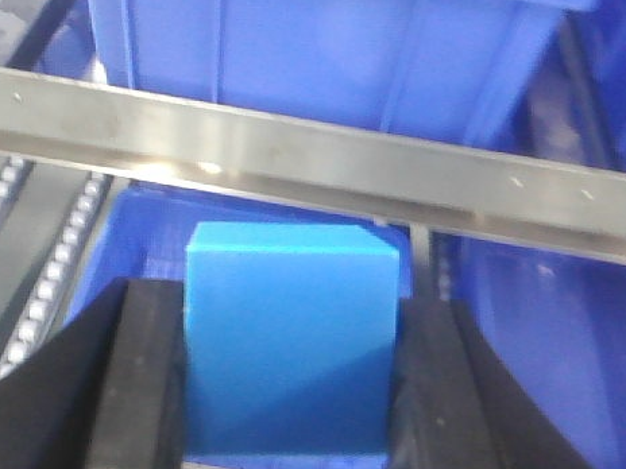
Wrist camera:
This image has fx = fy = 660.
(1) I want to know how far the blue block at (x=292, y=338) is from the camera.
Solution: 10.9 centimetres.
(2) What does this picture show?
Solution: A light blue block sits between the dark fingers of a gripper, in front of metal rails and darker blue bins.
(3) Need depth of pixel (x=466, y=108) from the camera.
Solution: 52.1 centimetres.
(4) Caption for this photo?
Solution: Gripper at a light blue block
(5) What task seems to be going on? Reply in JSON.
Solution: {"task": "gripping a light blue block"}
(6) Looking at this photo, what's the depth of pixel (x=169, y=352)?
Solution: 9.6 centimetres.
